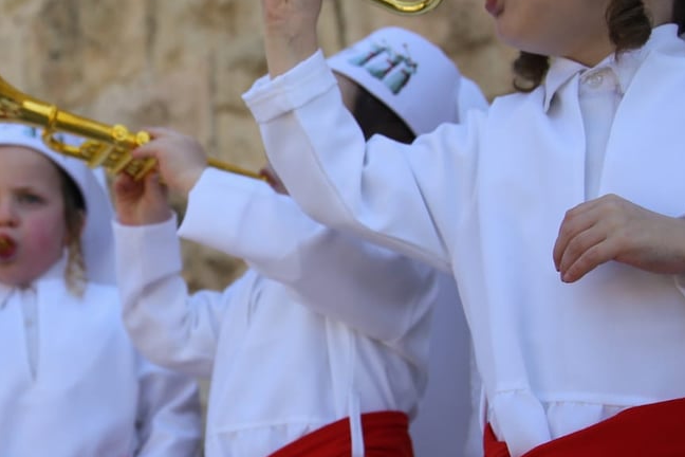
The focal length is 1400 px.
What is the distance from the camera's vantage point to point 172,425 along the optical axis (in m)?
3.15

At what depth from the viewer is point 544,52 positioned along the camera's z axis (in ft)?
7.02

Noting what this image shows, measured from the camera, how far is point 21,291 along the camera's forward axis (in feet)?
10.9

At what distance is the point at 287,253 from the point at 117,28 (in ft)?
9.28

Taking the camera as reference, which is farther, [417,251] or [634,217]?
[417,251]

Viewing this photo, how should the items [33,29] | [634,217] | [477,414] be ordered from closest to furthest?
[634,217], [477,414], [33,29]

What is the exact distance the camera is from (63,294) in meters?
3.29

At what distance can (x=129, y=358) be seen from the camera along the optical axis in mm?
3227

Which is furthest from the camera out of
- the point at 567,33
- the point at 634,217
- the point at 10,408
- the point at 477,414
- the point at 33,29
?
the point at 33,29

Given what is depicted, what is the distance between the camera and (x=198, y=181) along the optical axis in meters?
2.46

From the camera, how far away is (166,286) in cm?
288

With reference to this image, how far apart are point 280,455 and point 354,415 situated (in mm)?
149

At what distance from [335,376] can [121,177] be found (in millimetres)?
621

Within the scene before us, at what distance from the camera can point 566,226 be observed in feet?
5.85

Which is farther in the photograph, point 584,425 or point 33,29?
point 33,29

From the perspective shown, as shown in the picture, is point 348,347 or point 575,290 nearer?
point 575,290

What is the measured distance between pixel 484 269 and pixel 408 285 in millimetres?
627

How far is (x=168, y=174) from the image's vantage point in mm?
2569

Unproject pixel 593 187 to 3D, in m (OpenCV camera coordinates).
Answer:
(0.36, -0.06, 1.97)

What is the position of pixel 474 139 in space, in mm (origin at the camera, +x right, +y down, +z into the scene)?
(203, -138, 2149)

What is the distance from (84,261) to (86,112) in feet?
5.97

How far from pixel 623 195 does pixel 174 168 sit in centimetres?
96

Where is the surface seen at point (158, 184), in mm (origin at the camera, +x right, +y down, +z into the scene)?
(-375, -89, 2839)
